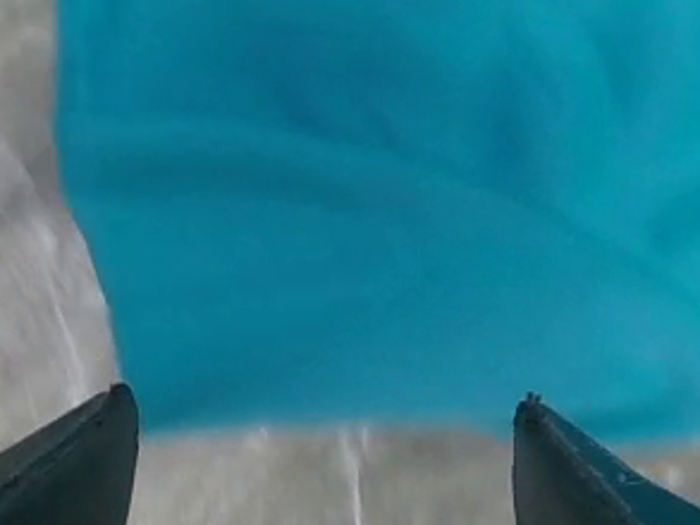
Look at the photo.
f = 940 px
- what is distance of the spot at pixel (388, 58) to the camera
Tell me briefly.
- It's about 7.8 in away.
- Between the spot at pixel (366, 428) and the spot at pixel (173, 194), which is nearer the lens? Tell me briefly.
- Closer: the spot at pixel (173, 194)
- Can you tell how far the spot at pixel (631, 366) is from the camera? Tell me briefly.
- Estimated at 9.4 in.
